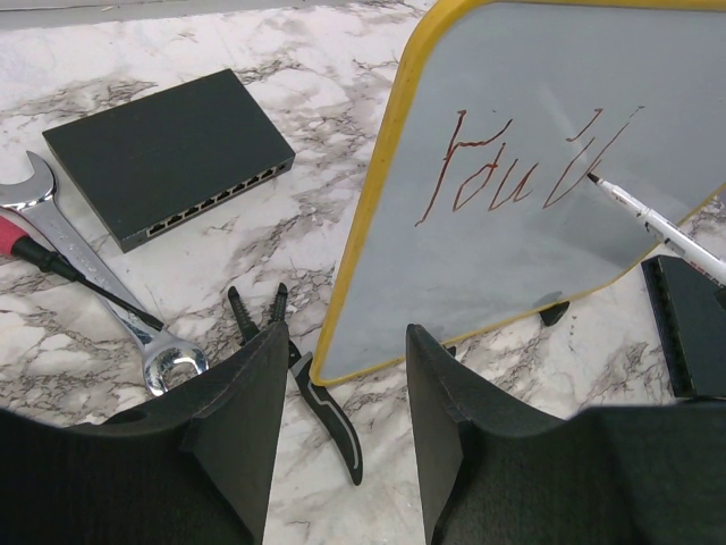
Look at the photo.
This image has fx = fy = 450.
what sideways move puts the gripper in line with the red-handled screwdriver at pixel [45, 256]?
21.0 centimetres left
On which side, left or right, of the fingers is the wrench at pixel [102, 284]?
left
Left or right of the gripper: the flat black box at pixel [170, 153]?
left
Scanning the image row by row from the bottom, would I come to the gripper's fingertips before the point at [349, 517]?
no
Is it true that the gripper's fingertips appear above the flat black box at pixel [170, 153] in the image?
no
